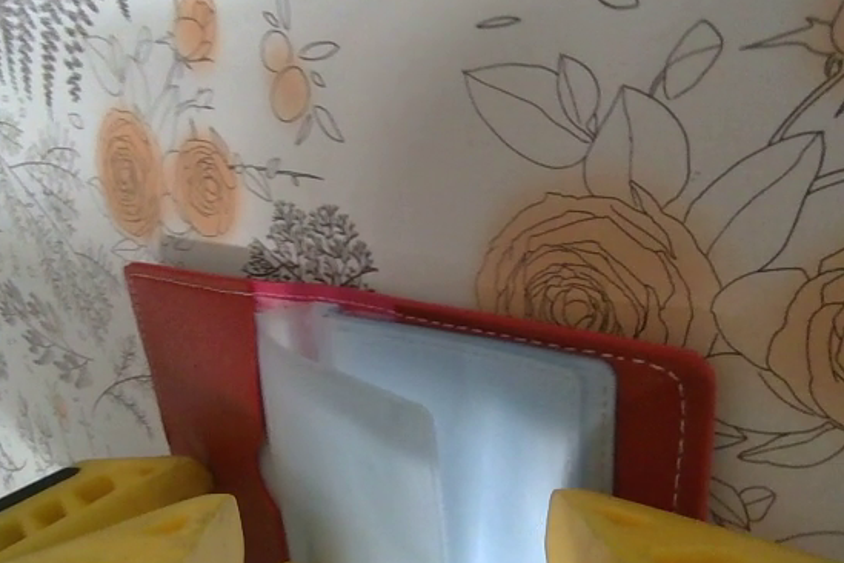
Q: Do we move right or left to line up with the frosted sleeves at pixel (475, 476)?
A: In the photo, the frosted sleeves at pixel (475, 476) is found to the right of the gripper.
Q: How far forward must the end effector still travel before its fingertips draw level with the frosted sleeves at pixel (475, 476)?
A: The frosted sleeves at pixel (475, 476) lies ahead of the gripper tips, along the gripper axis, by 0.017 m.
